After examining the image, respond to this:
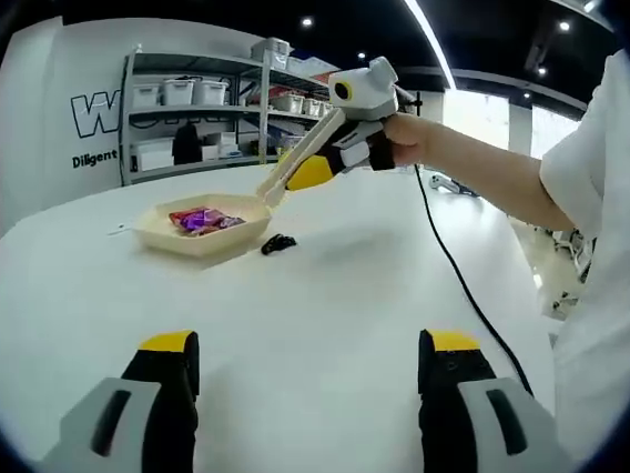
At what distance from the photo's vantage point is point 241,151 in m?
2.674

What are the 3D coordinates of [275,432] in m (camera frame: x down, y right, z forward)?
(0.103, -0.020, 0.090)

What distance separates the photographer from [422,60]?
3369mm

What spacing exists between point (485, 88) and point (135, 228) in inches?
227.24

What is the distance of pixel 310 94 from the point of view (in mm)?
3369

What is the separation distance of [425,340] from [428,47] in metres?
4.748

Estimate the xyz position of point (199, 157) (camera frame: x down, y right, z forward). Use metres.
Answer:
(-0.845, -1.235, 2.191)

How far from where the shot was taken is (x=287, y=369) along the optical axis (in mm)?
133

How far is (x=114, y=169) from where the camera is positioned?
170.8cm

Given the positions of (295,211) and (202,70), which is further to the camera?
(202,70)

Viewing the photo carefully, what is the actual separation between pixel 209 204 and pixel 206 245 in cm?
18.9

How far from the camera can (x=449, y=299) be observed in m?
0.201

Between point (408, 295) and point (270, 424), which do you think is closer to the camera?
point (270, 424)

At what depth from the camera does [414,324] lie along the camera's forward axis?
0.172 m

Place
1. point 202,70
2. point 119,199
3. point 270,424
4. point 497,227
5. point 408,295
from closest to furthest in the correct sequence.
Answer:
point 270,424, point 408,295, point 497,227, point 119,199, point 202,70

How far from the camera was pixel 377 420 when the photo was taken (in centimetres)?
9.7

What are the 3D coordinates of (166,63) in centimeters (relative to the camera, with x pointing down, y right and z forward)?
(-171.1, -146.0, 150.0)

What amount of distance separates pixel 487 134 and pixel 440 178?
4735mm

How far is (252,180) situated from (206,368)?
70.7 centimetres

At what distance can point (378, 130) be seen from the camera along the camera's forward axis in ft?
0.797

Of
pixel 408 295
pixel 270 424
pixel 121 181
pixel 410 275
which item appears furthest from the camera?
pixel 121 181

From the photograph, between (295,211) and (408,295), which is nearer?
(408,295)

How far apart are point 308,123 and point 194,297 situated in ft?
12.022
